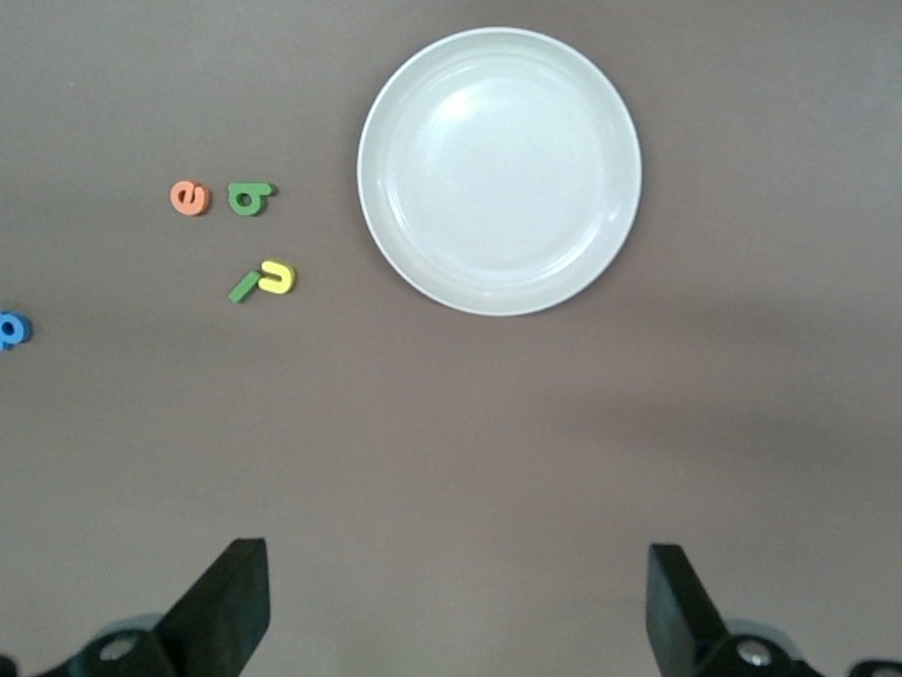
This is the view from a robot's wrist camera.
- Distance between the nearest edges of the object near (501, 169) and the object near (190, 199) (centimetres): 11.9cm
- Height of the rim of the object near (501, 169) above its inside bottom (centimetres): 2.2cm
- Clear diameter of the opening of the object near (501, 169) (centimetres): 18.8cm
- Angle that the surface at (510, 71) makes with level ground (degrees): 17°
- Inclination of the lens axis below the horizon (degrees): 72°
